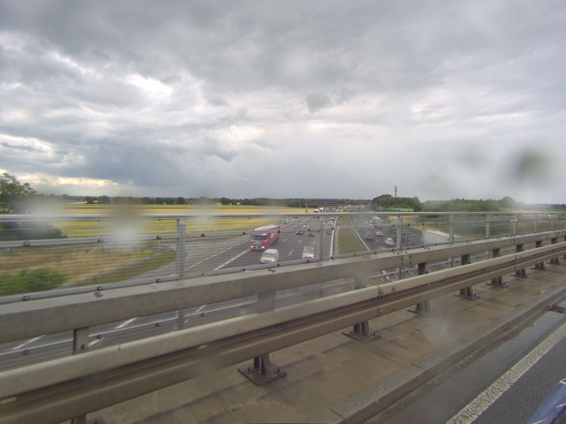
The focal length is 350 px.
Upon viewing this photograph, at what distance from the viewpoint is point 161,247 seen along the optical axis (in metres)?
62.4

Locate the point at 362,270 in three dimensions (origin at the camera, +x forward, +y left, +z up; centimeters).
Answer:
(4327, -981, -696)

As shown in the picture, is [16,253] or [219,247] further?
[16,253]

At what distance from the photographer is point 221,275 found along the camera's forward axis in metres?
42.1

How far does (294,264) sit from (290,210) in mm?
47110

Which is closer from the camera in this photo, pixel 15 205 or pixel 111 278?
pixel 111 278

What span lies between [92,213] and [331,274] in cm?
4414

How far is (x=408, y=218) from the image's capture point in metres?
6.10

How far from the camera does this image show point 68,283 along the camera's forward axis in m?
37.9

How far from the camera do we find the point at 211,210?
3.64m

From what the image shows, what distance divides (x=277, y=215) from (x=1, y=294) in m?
35.4

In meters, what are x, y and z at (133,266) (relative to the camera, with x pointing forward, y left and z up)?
(47.30, 19.93, -7.06)

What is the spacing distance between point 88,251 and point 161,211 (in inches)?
2576

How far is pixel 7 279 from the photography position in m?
31.8

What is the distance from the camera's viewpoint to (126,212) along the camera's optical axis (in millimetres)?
3124

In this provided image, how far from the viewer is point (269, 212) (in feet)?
13.6

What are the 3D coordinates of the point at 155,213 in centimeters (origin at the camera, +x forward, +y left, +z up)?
(333, 120, -2)

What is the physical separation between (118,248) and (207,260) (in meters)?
22.3

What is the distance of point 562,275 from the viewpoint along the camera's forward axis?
7189mm

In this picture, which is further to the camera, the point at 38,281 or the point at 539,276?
the point at 38,281

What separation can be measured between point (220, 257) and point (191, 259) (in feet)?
15.5

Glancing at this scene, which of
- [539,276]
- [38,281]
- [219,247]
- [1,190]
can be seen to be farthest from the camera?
[1,190]

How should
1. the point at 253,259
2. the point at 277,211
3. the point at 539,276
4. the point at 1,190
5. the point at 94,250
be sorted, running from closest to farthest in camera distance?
the point at 277,211, the point at 539,276, the point at 253,259, the point at 94,250, the point at 1,190
